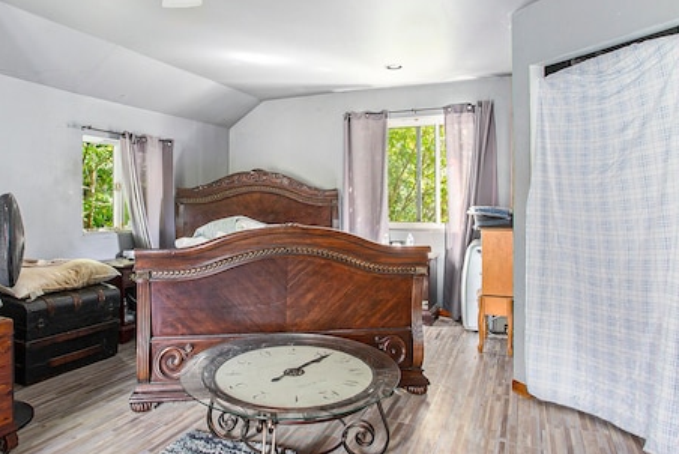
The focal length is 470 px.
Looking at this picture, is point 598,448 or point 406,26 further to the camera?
point 406,26

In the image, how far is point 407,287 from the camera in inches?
114

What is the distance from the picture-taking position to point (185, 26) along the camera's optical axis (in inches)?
124

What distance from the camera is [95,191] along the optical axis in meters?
4.29

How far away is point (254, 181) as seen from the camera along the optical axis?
5242mm

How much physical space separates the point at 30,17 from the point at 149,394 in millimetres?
2540

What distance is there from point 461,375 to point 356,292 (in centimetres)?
112

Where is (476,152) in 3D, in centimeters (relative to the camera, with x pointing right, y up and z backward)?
(135, 75, -477)

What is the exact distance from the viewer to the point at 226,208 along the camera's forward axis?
5.16m

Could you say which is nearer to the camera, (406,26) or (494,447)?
(494,447)

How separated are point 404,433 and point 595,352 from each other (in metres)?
1.13

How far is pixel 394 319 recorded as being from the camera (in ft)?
9.48

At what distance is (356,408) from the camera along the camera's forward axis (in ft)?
5.70

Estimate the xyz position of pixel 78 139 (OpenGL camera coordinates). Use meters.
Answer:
(-2.29, 0.77, -3.87)

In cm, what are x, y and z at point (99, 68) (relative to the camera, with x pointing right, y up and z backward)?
(-198, 131, -364)

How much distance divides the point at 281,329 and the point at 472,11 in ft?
7.74

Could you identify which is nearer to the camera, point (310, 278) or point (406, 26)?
point (310, 278)

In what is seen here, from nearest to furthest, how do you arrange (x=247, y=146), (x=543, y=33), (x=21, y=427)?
(x=21, y=427), (x=543, y=33), (x=247, y=146)

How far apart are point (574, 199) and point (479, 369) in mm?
1432

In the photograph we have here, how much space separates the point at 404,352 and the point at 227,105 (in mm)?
3681

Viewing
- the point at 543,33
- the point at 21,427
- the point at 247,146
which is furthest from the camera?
the point at 247,146

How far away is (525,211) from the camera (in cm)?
299

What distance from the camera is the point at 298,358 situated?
2.21m
